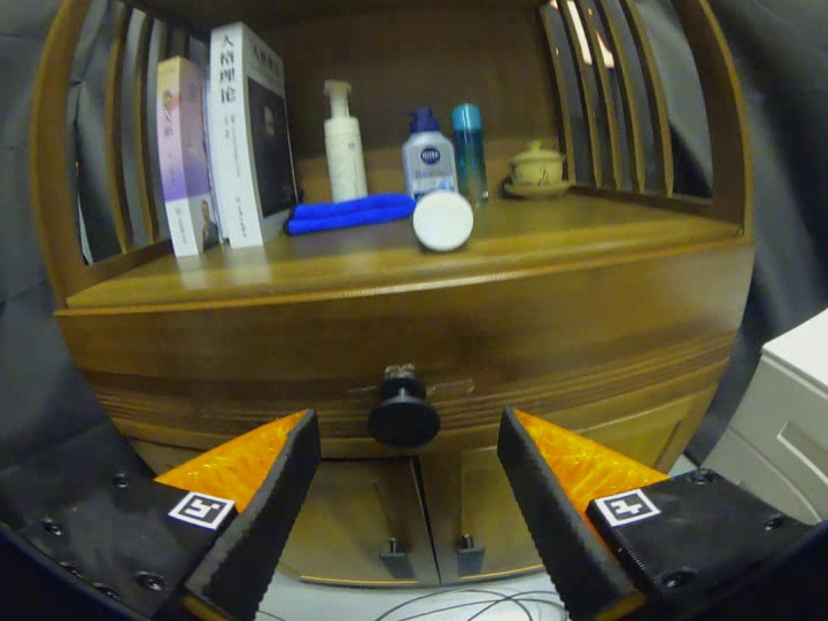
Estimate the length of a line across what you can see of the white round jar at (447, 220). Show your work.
Physical size: about 3.8 cm
Edge pixels: (411, 220), (473, 220)
Apparent size = 473 - 411 = 62 px
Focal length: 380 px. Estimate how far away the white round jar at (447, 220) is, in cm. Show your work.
Distance = focal length * physical size / apparent size = 380 * 3.8 / 62 = 23.3 cm
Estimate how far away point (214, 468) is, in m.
0.090
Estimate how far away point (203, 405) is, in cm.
22.1
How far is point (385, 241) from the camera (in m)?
0.294
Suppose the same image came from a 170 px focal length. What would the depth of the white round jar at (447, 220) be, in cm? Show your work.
Distance = focal length * physical size / apparent size = 170 * 3.8 / 62 = 10.4 cm
